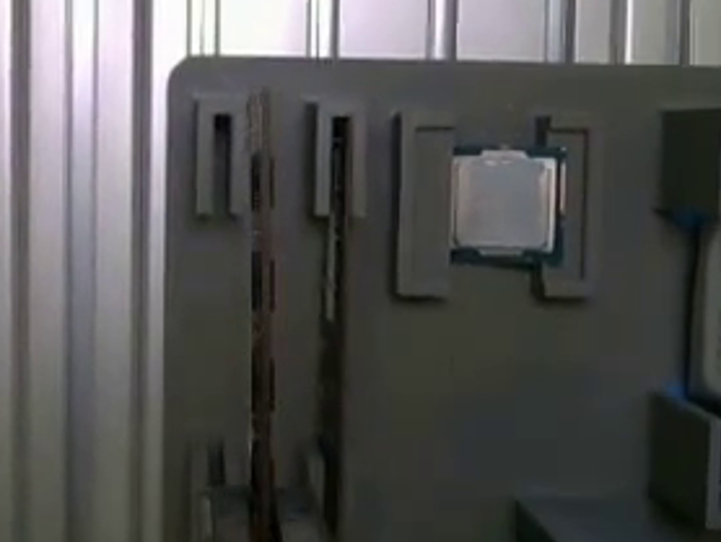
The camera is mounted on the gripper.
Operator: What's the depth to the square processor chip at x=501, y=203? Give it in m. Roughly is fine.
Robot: 0.33 meters
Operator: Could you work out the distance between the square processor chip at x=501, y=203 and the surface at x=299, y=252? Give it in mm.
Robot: 65 millimeters
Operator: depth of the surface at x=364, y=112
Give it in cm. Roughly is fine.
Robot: 31 centimeters
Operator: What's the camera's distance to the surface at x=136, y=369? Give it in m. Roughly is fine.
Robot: 0.34 meters
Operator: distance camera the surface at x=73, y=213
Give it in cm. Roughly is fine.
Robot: 33 centimeters
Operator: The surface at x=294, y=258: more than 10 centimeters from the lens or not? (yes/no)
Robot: yes
